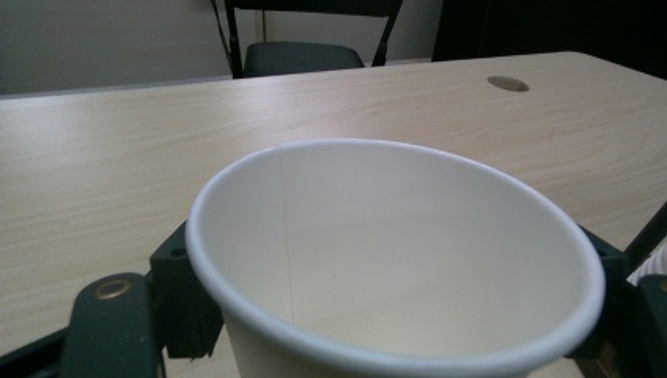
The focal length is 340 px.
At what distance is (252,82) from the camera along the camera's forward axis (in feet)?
1.16

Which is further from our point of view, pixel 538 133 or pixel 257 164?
pixel 538 133

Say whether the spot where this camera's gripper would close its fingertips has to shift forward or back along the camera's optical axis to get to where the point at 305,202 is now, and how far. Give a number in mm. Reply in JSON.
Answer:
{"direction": "back", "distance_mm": 21}

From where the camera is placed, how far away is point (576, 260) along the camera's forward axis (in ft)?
0.21

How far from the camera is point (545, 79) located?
0.43 m

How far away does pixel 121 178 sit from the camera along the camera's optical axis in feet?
0.71

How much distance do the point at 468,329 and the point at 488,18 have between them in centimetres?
154.4

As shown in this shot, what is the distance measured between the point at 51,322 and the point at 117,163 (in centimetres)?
11.7

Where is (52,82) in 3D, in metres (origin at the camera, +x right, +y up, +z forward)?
(-0.950, 0.359, 1.147)

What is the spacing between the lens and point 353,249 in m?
0.10

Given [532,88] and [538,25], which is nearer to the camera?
[532,88]

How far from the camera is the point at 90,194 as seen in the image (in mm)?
202

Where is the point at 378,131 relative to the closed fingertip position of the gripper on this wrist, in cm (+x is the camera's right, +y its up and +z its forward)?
(2.9, 5.5, 17.9)

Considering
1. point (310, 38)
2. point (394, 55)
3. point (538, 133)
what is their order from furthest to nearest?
point (394, 55)
point (310, 38)
point (538, 133)

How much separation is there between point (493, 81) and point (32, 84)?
141.3 centimetres

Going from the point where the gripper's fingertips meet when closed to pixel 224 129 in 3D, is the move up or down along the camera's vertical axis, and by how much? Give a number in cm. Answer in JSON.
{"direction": "up", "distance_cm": 5.3}

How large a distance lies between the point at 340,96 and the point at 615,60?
111.9cm

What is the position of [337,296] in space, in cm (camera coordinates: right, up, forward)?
(0.1, -3.1, 9.6)

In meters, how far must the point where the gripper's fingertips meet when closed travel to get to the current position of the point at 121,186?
0.17

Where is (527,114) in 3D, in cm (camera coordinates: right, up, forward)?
(19.9, 7.5, 34.4)

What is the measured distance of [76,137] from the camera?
248 millimetres

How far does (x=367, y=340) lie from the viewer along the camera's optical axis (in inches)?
3.78

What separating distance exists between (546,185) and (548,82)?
0.25 metres

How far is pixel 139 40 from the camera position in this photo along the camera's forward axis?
1162 mm

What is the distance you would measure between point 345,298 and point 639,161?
1.059 feet

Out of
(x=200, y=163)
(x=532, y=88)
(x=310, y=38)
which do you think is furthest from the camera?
(x=310, y=38)
